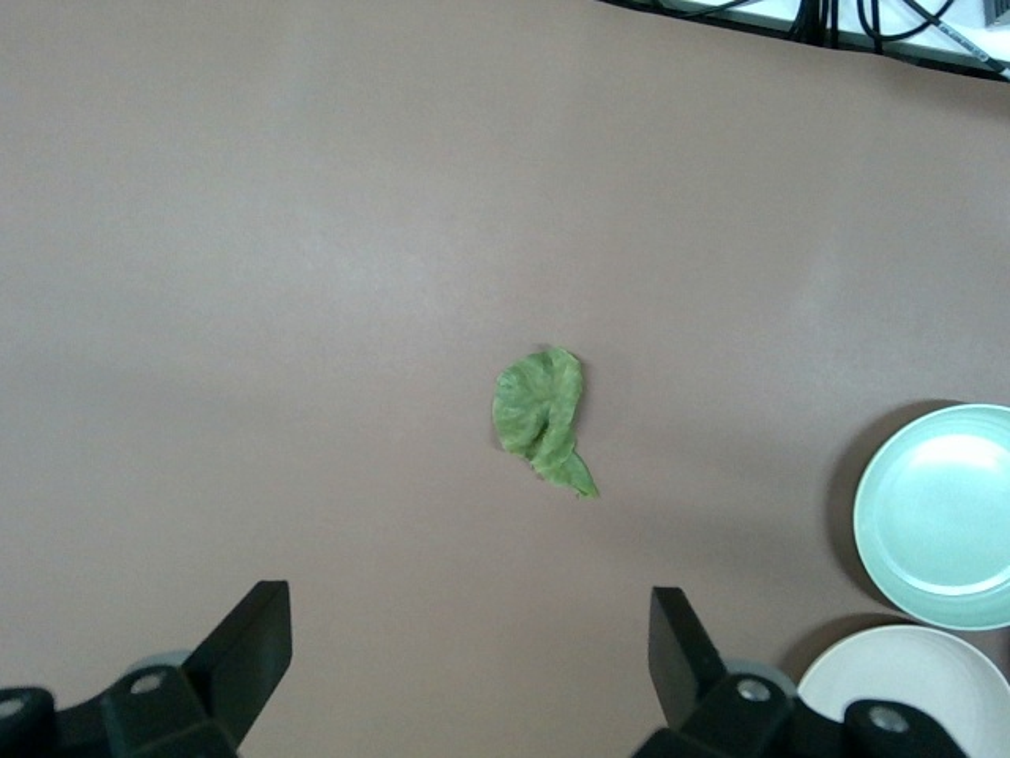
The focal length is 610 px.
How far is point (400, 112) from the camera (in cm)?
56.3
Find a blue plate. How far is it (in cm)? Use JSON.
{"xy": [931, 517], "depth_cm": 54.4}
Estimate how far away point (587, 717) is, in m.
0.58
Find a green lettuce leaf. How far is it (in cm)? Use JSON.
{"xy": [538, 390], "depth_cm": 56.0}
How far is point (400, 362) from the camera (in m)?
0.58
